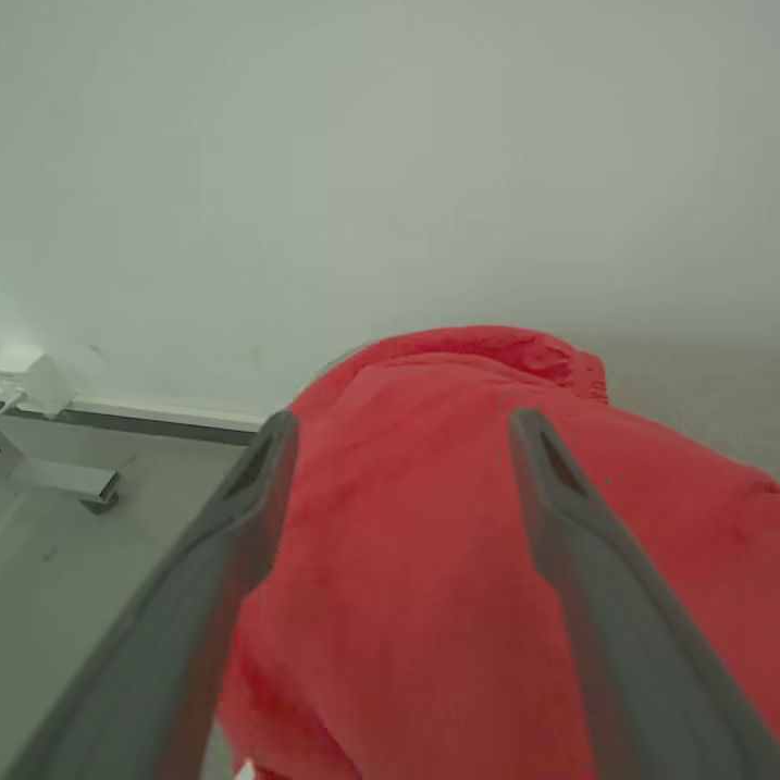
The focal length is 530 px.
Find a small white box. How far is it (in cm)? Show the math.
Pixel: (22, 370)
Opposite edges: (6, 348), (56, 413)
Size in pixels = √((56 − 6)² + (413 − 348)²) = 82 px
Physical size ≈ 11.5 cm
Depth = focal length × physical size ÷ size in pixels = 530 × 11.5 ÷ 82 = 74.3 cm
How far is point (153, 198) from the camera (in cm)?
50.8
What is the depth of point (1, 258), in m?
0.61
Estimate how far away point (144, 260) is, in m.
0.56
